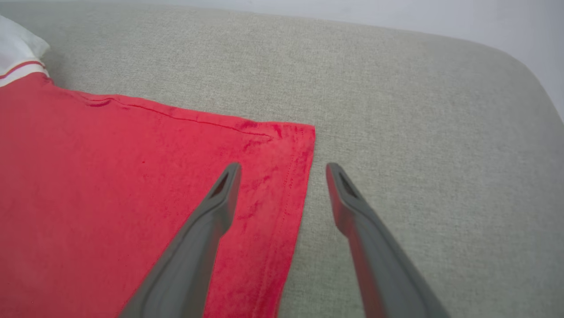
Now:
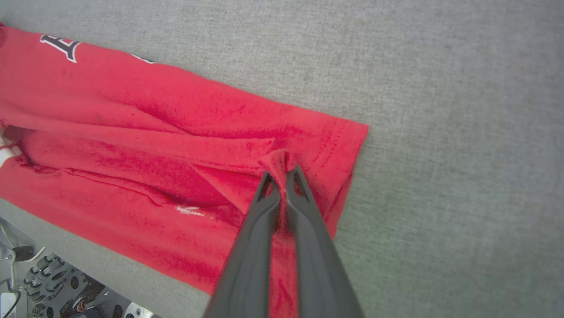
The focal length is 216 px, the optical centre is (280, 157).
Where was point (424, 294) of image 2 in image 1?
out of view
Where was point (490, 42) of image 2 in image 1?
[370, 198]
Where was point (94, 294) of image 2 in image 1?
out of view
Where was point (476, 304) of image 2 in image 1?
out of view
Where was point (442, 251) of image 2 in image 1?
out of view
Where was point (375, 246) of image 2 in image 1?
out of view
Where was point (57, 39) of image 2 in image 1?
out of view
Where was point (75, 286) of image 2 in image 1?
out of view
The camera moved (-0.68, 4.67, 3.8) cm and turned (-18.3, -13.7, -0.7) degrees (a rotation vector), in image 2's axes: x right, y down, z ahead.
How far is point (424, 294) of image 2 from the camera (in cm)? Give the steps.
Match in image 1: out of view, so can't triangulate
Estimated depth: about 11.2 cm
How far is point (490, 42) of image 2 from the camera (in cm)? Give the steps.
Match in image 1: (370, 198)
Lens distortion: too large to triangulate
Estimated depth: about 11.5 cm
